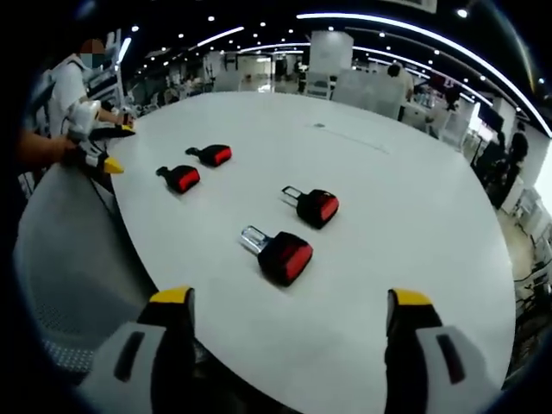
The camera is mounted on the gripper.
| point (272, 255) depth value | 18.8 centimeters |
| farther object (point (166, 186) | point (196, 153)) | Point (196, 153) |
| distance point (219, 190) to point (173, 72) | 617.4 centimeters |
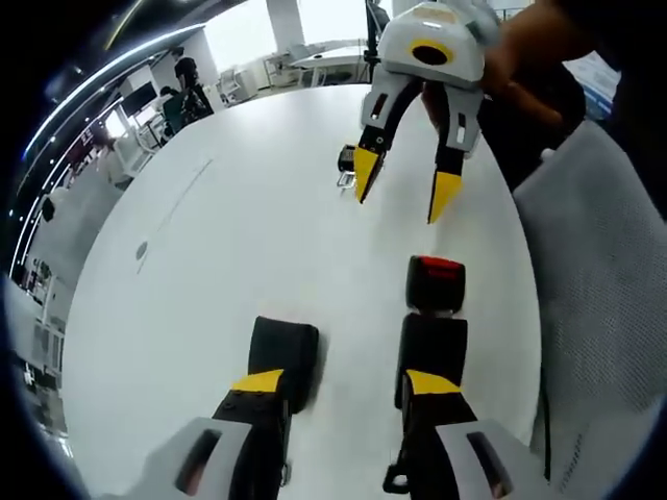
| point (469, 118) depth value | 12.7 centimeters |
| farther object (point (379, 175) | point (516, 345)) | Point (379, 175) |
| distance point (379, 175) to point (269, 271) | 18.5 centimeters |
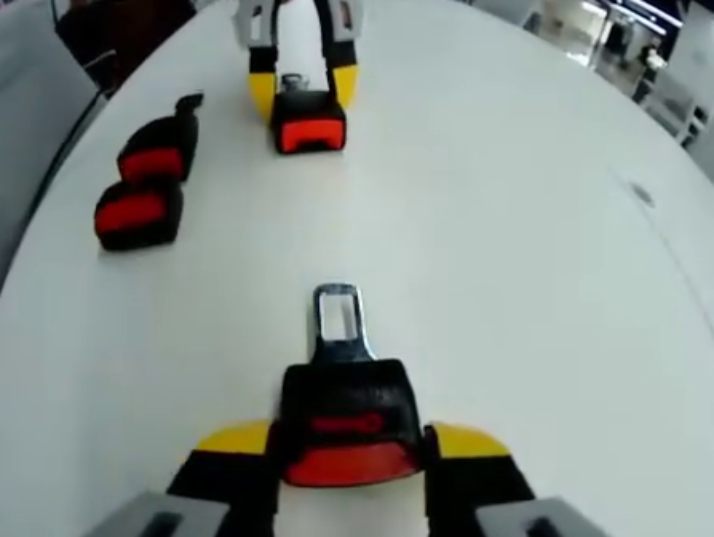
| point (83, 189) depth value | 19.8 centimeters |
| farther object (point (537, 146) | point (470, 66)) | Point (470, 66) |
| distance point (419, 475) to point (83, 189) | 29.6 centimeters |
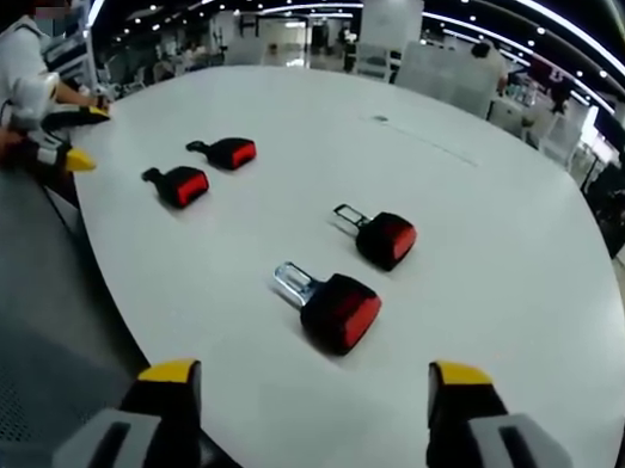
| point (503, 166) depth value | 45.5 centimeters |
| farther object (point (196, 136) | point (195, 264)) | Point (196, 136) |
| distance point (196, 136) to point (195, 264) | 34.0 centimeters |
